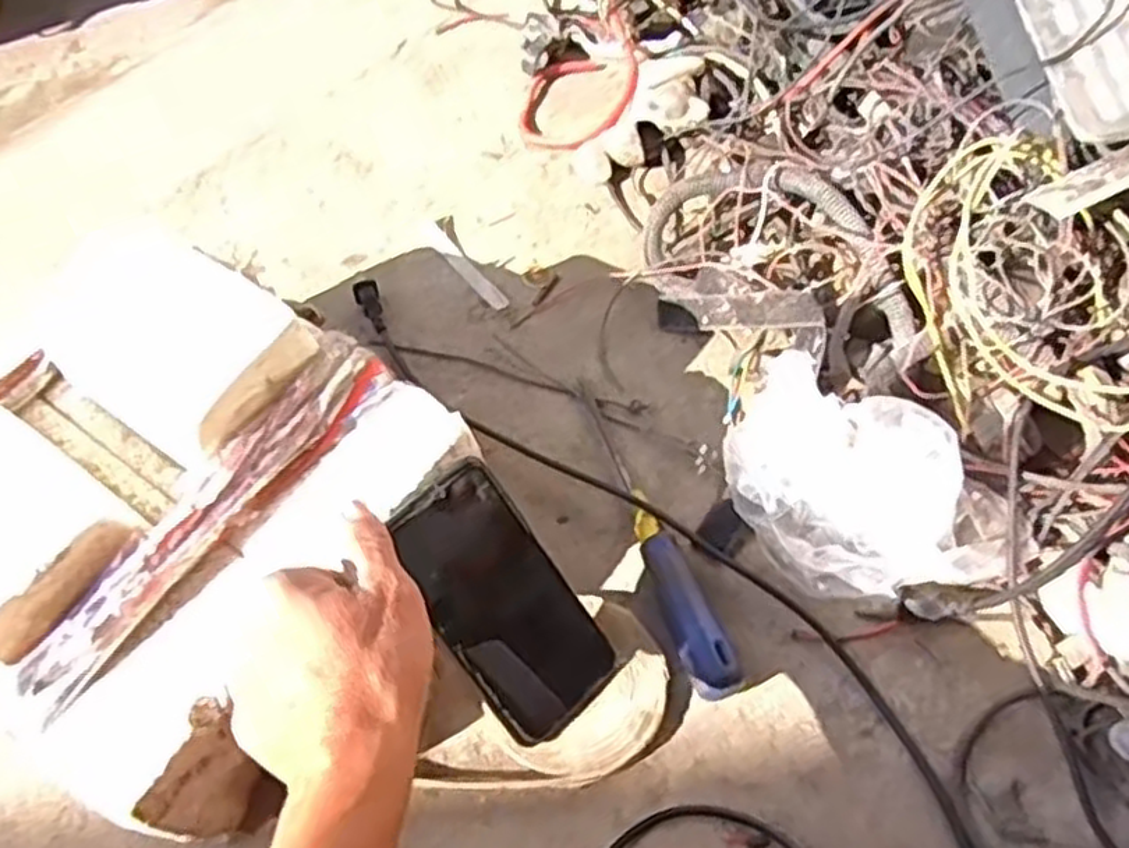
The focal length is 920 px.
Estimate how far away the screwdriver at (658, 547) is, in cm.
61.4
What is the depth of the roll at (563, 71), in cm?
84.0
